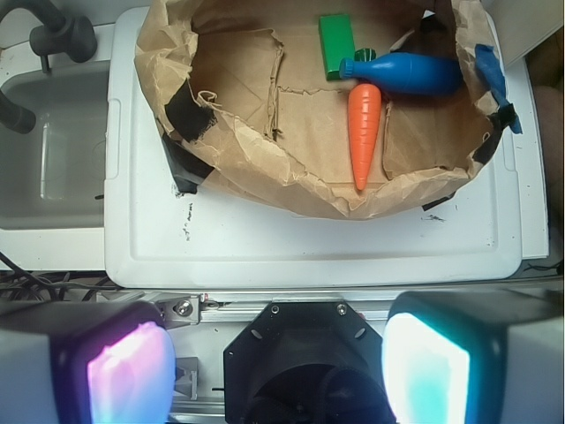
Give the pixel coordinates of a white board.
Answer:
[309, 247]

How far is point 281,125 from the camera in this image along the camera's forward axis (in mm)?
271

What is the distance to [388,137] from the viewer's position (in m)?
0.264

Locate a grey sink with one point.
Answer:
(54,158)

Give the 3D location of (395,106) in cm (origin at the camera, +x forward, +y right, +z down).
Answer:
(26.5, 11.8, -10.2)

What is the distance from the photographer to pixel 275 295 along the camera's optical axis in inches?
10.68

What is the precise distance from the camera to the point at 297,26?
0.908 ft

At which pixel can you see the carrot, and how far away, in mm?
[364, 128], 251 mm

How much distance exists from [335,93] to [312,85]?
0.075 feet

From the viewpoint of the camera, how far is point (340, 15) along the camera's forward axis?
0.887ft

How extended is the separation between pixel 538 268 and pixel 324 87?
0.287m

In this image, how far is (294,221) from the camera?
0.904 feet

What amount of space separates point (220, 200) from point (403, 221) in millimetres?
175

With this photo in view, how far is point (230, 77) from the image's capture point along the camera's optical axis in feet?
0.897

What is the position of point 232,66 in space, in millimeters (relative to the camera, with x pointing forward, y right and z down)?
(274, -34, -143)

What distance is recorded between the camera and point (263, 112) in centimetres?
27.1

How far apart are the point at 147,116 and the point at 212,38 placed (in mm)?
99

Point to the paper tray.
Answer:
(264, 176)
